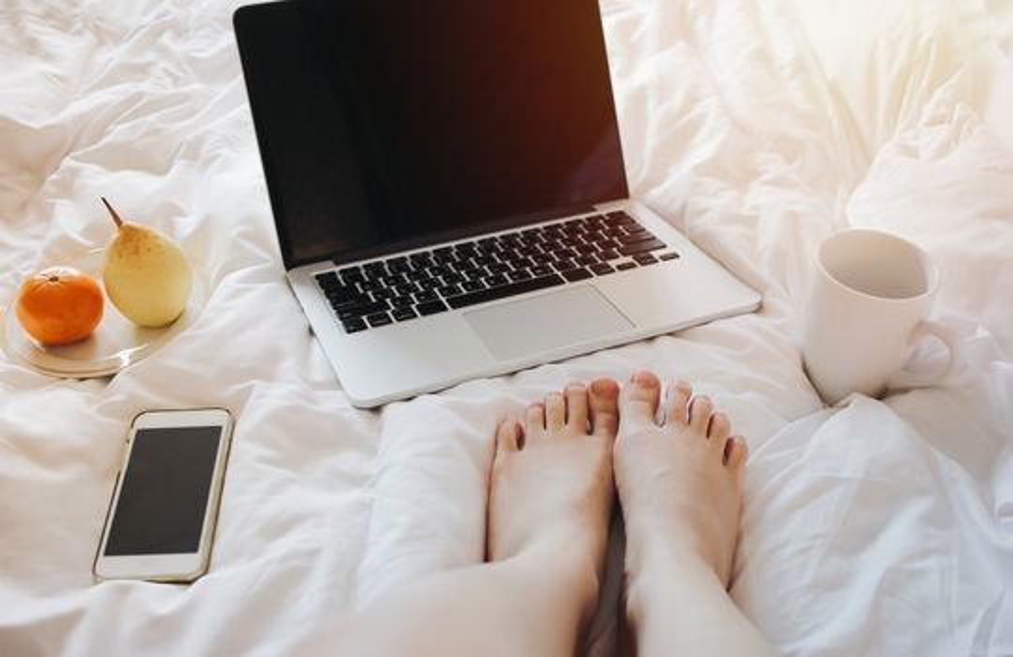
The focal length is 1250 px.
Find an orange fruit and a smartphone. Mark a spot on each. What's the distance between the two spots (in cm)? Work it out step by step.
Orange fruit: pixel (59, 305), depth ≈ 91.6 cm
Smartphone: pixel (166, 498), depth ≈ 83.5 cm
Gap in the image plane ≈ 16.4 cm
Depth gap = 91.6 - 83.5 = 8.1 cm
Total distance = sqrt(gap in the image plane^2 + depth gap^2) = sqrt(16.4^2 + 8.1^2) = 18.3 cm
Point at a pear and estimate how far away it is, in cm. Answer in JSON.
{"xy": [145, 275], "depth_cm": 92.7}
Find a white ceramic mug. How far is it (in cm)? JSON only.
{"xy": [869, 314], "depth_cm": 85.1}
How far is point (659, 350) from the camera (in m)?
0.949
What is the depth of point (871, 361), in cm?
87.5
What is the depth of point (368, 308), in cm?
96.4
